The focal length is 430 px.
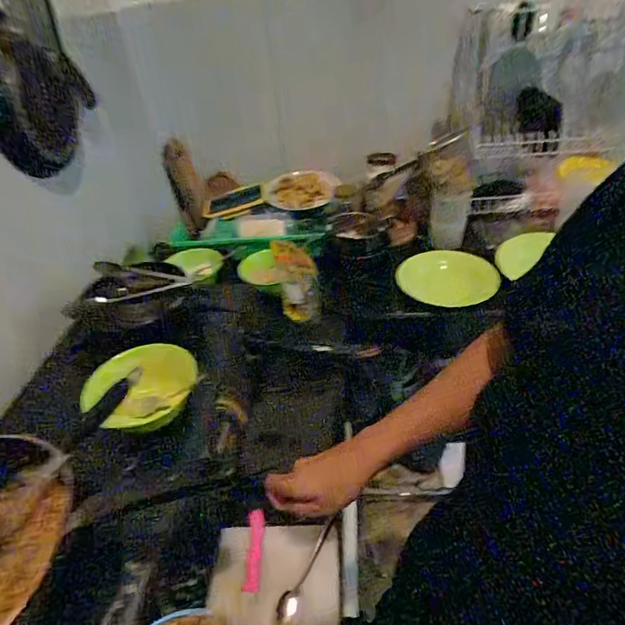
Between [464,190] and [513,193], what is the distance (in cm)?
13.5

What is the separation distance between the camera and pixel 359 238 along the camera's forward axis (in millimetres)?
1058

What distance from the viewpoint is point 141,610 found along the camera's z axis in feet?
1.549

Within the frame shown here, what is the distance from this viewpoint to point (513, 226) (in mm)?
1129

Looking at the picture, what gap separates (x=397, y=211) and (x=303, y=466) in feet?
2.362

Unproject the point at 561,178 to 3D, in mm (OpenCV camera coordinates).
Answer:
(617, -331, 1070)

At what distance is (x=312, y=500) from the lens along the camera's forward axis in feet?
1.734

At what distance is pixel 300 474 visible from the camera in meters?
0.546

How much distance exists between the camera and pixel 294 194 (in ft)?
4.020

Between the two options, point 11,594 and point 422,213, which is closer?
point 11,594

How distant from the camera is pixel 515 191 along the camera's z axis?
3.593ft

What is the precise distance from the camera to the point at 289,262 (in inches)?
40.60

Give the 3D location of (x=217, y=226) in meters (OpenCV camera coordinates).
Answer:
(-0.265, -0.239, 1.202)

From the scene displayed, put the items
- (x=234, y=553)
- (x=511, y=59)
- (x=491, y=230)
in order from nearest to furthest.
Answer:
(x=234, y=553) < (x=511, y=59) < (x=491, y=230)

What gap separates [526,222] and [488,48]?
0.441 metres

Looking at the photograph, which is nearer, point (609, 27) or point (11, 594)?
point (11, 594)

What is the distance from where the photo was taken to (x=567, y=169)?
3.479 feet

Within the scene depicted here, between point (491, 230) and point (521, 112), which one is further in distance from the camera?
point (491, 230)

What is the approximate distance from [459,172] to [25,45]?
2.918 ft

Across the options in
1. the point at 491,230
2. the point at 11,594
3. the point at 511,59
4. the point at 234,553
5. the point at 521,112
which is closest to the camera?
the point at 11,594

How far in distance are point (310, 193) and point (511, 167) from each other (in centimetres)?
51.4

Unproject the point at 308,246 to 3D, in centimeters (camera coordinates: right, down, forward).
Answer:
(-1.0, -16.0, 105.0)

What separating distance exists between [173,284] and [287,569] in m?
0.499
